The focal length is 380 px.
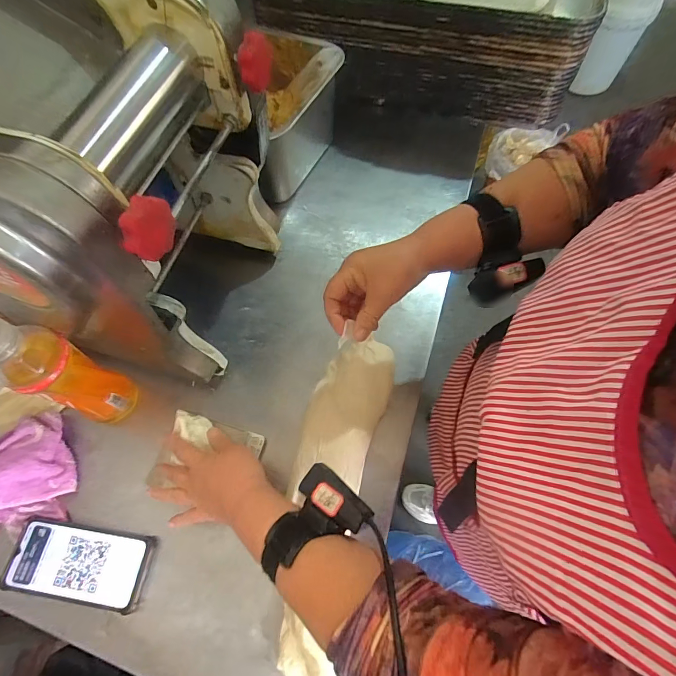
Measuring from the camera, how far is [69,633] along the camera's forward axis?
414 mm

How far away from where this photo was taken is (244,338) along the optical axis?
579 mm

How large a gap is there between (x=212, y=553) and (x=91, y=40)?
0.564 m

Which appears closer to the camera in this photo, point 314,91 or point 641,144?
point 641,144

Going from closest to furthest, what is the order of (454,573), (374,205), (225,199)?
(225,199) → (374,205) → (454,573)

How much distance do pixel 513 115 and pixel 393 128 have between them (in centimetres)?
23.4

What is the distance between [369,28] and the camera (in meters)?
0.688

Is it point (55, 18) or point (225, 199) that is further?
point (225, 199)

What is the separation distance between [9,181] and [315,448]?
352 mm

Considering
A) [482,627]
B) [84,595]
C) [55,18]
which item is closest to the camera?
[482,627]

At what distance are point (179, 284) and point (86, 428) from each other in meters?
0.256

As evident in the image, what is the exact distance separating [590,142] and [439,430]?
0.343 meters

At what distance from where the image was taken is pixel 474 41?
2.195 ft

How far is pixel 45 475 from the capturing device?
0.466 metres

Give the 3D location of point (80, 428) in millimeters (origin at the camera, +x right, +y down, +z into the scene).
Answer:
(-361, 127, 519)

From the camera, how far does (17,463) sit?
45.1 centimetres

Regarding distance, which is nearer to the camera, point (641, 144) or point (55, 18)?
point (641, 144)

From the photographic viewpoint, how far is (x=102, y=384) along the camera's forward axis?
0.471 meters

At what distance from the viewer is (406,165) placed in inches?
34.84

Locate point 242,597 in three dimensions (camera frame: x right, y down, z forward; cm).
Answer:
(-11.2, 30.2, 43.2)

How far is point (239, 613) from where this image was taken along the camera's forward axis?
16.73 inches

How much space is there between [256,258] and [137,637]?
536 millimetres

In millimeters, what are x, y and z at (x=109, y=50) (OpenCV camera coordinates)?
(-225, -282, 372)
